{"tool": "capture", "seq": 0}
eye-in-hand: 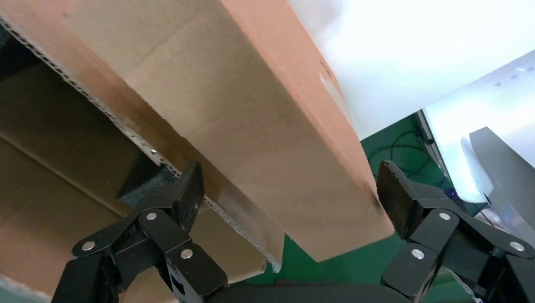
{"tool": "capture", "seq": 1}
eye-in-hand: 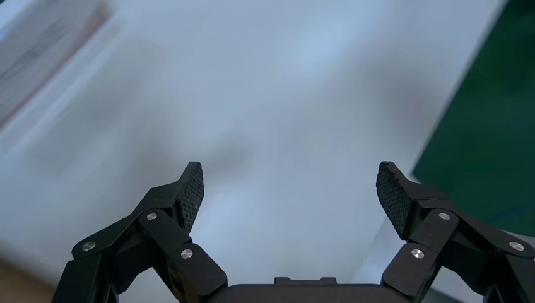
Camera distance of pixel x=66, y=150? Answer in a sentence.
I'd say 255 mm.
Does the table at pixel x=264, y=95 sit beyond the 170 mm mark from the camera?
Yes
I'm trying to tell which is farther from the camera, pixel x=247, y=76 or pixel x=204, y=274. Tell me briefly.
pixel x=247, y=76
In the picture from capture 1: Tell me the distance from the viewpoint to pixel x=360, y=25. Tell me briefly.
Somewhere near 411 mm.
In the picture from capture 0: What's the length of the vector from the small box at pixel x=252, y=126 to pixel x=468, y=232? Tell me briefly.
~92 mm
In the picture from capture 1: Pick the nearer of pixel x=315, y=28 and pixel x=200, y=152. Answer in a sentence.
Pixel x=200, y=152 is closer.
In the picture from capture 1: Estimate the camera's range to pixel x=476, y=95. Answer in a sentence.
The depth is 538 mm.
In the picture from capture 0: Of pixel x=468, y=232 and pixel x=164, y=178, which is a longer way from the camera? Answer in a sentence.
Pixel x=164, y=178 is deeper.
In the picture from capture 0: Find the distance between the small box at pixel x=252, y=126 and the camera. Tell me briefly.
114 mm, roughly.
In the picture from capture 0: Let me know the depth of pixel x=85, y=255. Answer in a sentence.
It's about 87 mm away.
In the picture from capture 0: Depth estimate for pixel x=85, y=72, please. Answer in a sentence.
I'd estimate 156 mm.
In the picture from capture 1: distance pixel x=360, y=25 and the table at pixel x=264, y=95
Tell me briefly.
Around 199 mm, point to point.
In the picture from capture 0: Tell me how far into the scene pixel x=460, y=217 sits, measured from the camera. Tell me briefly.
Looks like 105 mm.
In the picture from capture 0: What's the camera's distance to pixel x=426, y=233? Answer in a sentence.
I'd estimate 94 mm.
